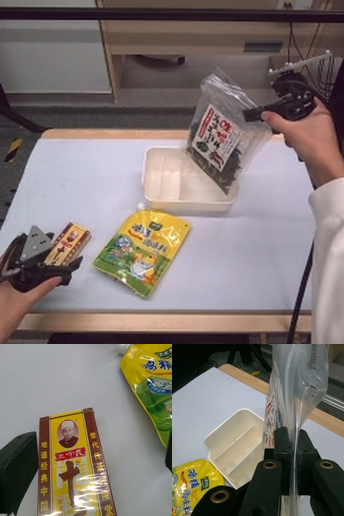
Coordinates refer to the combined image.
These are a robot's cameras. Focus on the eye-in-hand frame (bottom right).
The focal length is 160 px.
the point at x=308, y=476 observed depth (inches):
3
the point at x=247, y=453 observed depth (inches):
16
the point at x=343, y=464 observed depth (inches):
14
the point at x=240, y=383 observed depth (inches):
23
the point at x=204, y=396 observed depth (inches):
22
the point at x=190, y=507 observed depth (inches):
14
